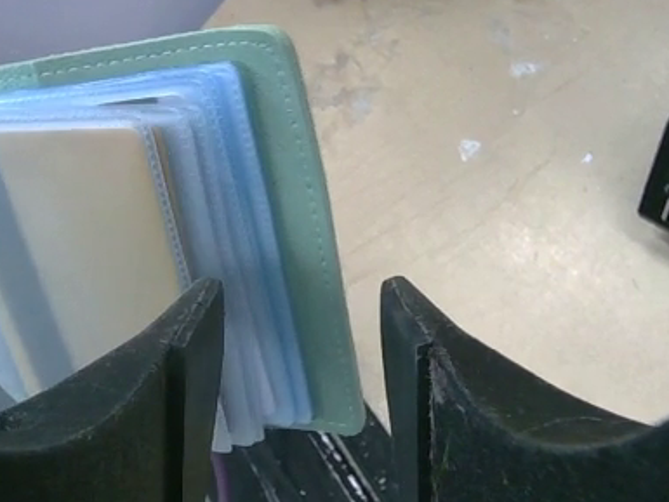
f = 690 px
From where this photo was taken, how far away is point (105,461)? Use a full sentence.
Relative to the camera, point (105,461) sits at a depth of 0.065 meters.

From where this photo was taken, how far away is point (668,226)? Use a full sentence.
Relative to the camera, point (668,226) sits at a depth of 0.390 meters.

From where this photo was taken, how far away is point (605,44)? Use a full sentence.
Relative to the camera, point (605,44) sits at a depth of 0.468 meters.

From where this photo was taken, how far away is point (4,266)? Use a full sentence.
Relative to the camera, point (4,266) sits at a depth of 0.157 meters.

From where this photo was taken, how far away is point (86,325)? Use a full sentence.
Relative to the camera, point (86,325) sits at a depth of 0.158 meters.

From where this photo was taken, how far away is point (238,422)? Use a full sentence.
Relative to the camera, point (238,422) sits at a depth of 0.161 meters.

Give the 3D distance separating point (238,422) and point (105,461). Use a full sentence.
Taking depth into account, point (238,422) and point (105,461) are 0.098 meters apart.

